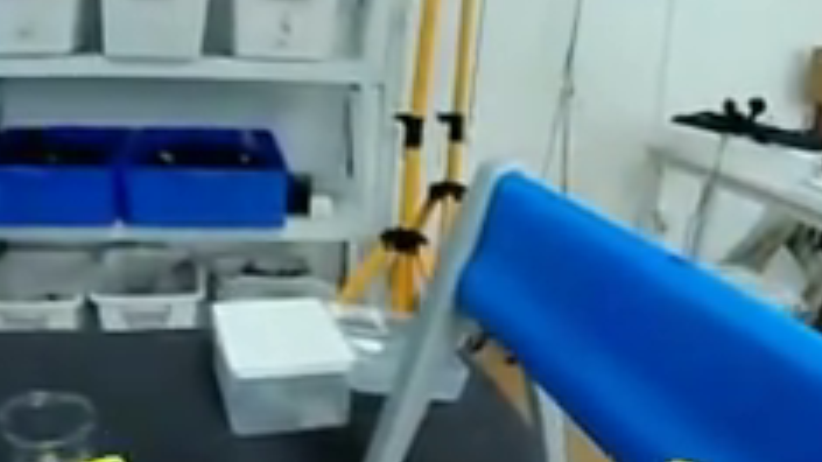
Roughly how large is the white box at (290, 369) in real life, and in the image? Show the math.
True size ≈ 10.5 cm
Endpoints: (218, 369), (348, 369)
Size in the image = 348 - 218 = 130 px
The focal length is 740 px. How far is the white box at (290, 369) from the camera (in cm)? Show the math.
Depth = focal length * true size / size in the image = 740 * 10.5 / 130 = 59.8 cm
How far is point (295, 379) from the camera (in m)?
0.580
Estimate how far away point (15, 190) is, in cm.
164.5
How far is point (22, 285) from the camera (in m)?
1.900
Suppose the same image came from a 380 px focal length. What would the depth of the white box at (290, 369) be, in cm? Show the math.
Depth = focal length * true size / size in the image = 380 * 10.5 / 130 = 30.7 cm
